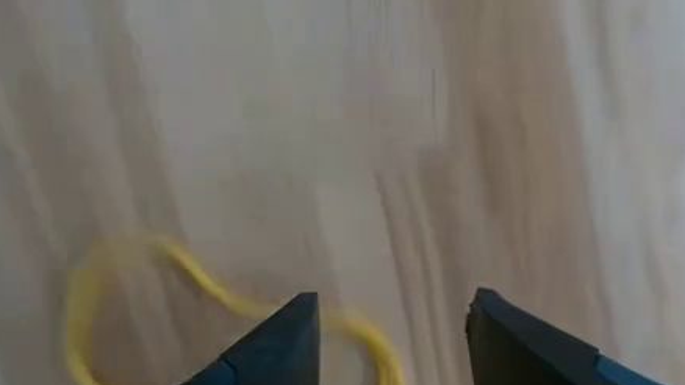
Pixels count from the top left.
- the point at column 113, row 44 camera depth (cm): 13.2
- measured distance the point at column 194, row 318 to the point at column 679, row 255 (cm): 14.1
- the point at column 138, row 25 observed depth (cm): 13.3
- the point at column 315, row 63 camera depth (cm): 13.8
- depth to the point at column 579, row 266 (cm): 14.5
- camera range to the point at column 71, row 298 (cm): 13.0
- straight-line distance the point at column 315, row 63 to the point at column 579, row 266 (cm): 9.4
